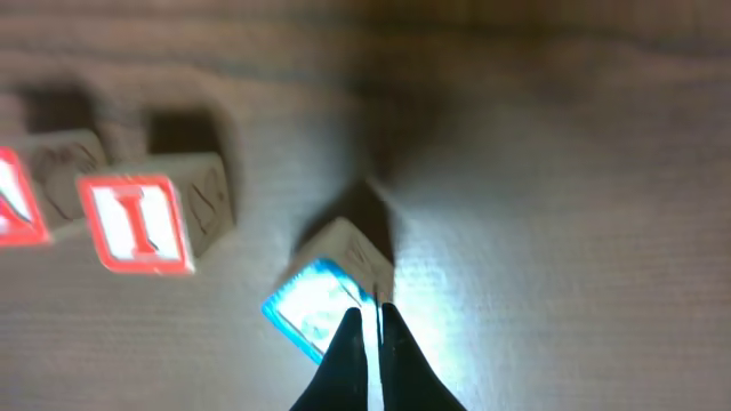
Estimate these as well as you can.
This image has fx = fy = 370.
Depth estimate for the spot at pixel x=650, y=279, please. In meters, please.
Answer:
~0.12 m
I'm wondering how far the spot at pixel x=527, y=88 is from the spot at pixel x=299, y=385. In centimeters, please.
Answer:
~14 cm
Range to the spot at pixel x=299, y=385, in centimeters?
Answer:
~16 cm
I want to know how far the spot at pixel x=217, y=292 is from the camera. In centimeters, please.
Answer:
~15 cm
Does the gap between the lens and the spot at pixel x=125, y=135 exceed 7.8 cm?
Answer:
Yes
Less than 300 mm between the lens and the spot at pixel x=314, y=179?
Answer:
Yes
